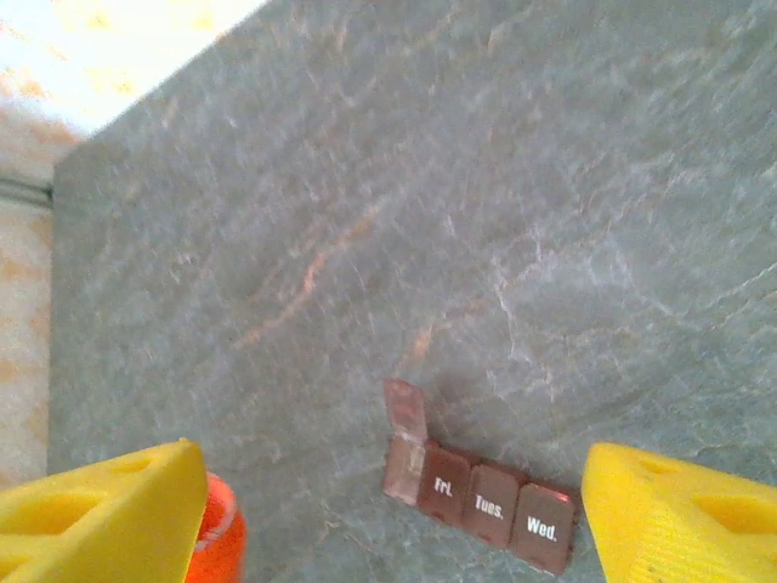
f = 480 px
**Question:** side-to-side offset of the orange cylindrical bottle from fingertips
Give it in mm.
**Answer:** Left 68 mm.

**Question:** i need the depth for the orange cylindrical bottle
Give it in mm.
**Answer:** 180 mm.

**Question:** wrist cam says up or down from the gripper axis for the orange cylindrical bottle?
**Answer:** Down.

